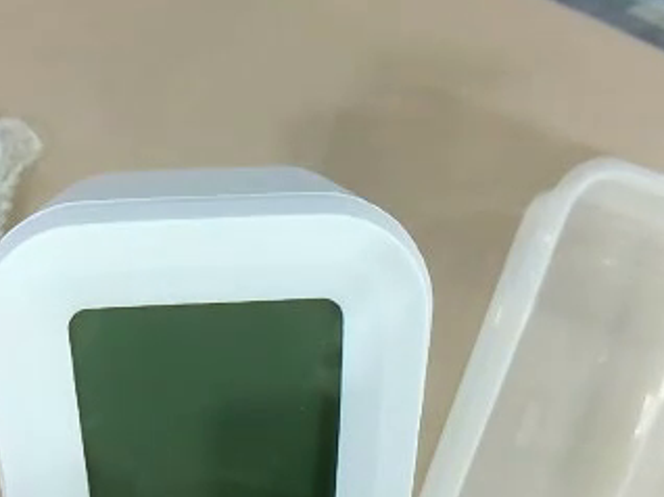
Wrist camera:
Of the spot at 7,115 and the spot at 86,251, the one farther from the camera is the spot at 7,115.
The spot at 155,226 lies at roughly 9.3 cm from the camera.
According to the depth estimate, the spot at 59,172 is 44.5 cm from the camera.
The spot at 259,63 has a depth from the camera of 44.9 cm.
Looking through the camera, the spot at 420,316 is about 10.3 cm away.
